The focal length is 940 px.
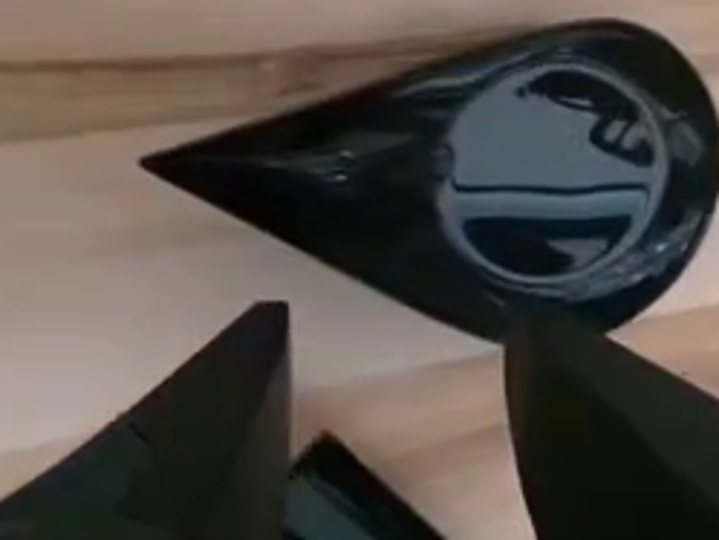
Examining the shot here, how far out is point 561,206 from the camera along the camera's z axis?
140mm

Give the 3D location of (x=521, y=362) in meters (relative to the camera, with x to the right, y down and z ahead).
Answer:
(0.017, 0.010, 0.101)

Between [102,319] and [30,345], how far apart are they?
0.034 ft

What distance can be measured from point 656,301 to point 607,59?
0.136 feet

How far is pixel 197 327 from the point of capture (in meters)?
0.138

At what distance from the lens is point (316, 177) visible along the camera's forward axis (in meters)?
0.118

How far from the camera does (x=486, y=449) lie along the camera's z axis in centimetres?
16.6

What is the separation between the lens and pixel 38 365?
130 mm

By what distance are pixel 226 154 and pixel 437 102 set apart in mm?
31

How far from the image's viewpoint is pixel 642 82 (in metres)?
0.140

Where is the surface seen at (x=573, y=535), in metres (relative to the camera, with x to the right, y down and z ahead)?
(0.019, 0.024, 0.088)

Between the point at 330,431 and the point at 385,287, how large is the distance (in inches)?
1.34

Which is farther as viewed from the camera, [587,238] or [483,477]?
[483,477]

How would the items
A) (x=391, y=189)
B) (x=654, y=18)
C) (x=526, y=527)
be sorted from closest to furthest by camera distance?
(x=391, y=189), (x=654, y=18), (x=526, y=527)

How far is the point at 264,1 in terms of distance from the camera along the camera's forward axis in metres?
0.125

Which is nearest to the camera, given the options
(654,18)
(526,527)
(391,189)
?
(391,189)

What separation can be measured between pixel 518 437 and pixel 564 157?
51 mm

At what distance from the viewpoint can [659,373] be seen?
8.7 centimetres

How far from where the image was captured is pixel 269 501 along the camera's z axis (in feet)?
0.291

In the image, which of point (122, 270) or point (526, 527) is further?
point (526, 527)

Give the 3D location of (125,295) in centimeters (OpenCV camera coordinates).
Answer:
(-3.3, 0.4, 13.2)

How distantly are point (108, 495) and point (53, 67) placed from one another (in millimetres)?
72

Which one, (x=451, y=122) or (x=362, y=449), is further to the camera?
(x=362, y=449)
